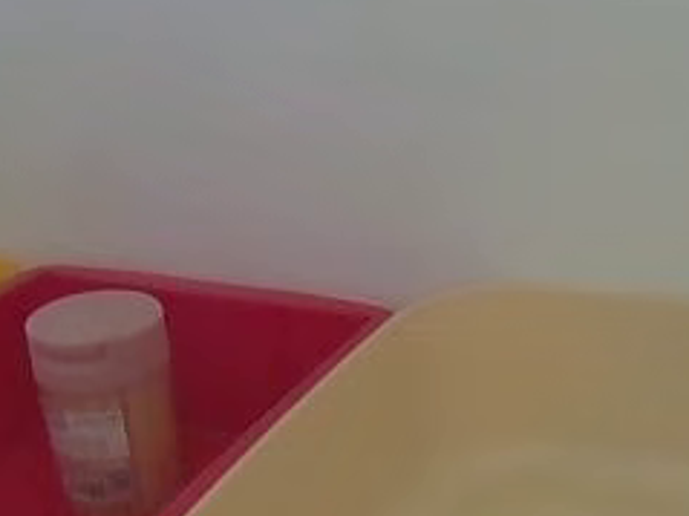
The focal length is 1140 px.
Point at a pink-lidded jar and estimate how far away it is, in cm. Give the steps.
Location: (99, 341)
Opposite edges: (47, 418), (172, 396)
Apparent span = sqrt((172 - 47)^2 + (418 - 396)^2) = 127 px
Physical span ≈ 4.5 cm
Depth = focal length * physical span / apparent span = 1140 * 4.5 / 127 = 40.4 cm
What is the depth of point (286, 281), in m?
0.506
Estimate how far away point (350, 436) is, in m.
0.404
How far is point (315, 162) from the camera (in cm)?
48.0
